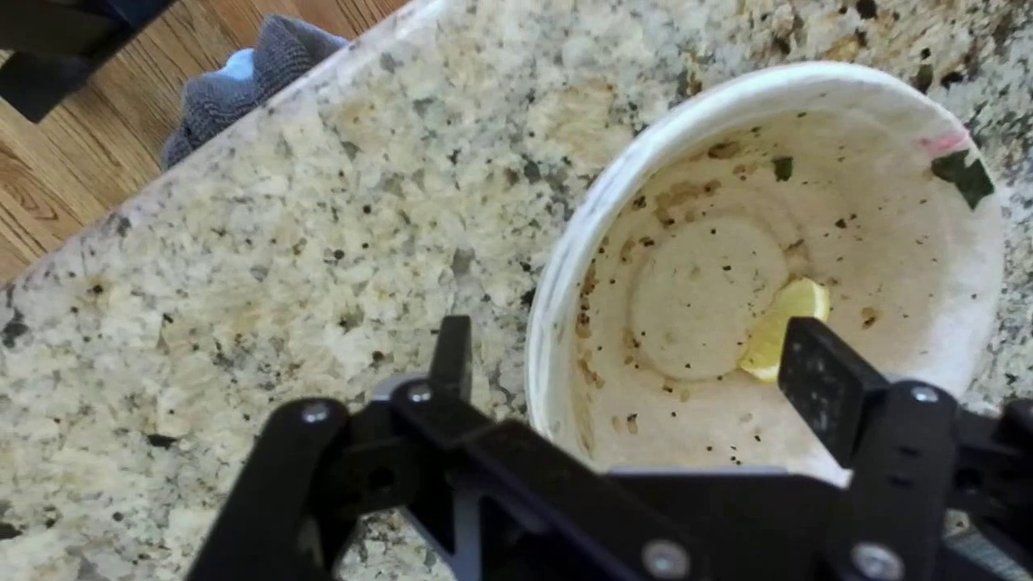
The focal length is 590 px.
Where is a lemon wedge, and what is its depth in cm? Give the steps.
Location: (801, 299)
Edges: (747, 371), (820, 284)
Apparent size = sqrt((820 - 747)**2 + (371 - 284)**2) = 114 px
True size ~ 5.4 cm
Distance = focal length * true size / apparent size = 590 * 5.4 / 114 = 27.9 cm
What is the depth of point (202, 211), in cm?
23.2
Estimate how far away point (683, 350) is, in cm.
29.7
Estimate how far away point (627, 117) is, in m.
0.262
